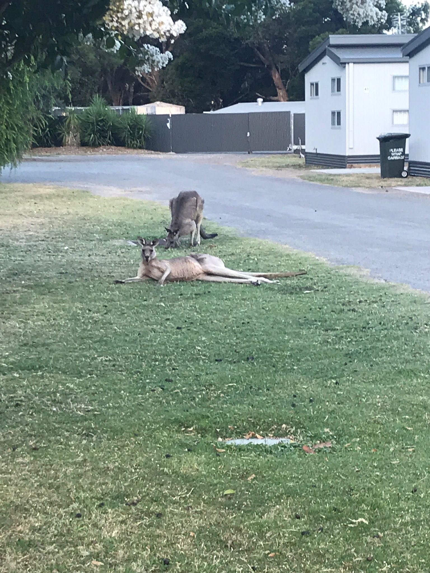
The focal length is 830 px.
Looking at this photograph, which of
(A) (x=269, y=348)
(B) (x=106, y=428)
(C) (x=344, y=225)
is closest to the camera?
(B) (x=106, y=428)

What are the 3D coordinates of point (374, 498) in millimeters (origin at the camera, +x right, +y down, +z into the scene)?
(839, 1112, 4344)

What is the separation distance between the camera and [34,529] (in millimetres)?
4125

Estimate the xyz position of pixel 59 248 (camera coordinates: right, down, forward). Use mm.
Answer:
(-2575, -632, 13672)

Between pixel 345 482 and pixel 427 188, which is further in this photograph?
pixel 427 188

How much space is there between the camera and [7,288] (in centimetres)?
1042

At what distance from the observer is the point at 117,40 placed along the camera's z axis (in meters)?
6.73

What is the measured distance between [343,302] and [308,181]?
1776 cm

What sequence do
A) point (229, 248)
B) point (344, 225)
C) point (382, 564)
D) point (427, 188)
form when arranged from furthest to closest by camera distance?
point (427, 188), point (344, 225), point (229, 248), point (382, 564)

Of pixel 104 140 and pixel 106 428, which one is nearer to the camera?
pixel 106 428

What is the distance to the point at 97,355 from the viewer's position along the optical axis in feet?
23.9

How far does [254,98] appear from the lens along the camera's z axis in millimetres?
65375

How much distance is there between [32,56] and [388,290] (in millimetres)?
4753

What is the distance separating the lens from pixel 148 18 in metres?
23.4

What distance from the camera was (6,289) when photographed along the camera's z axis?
33.8ft

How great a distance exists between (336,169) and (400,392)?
27027 millimetres

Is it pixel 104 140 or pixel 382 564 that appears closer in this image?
pixel 382 564

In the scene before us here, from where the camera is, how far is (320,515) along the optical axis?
4180mm

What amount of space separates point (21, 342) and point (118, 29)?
13005 millimetres

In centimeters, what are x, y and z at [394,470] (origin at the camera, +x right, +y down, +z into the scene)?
(101, 104, 468)

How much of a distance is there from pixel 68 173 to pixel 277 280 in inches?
903

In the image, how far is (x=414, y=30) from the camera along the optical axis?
59656mm

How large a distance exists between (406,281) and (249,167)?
2415cm
